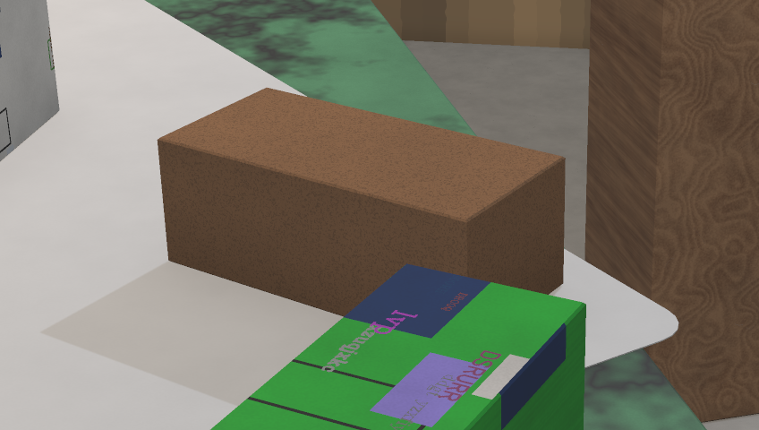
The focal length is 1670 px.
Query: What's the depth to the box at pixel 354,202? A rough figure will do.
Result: Approximately 638 mm.
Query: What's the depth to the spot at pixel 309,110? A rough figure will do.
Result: Approximately 714 mm.
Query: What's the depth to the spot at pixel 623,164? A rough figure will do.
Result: Approximately 2088 mm.
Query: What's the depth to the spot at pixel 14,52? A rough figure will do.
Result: Approximately 828 mm.
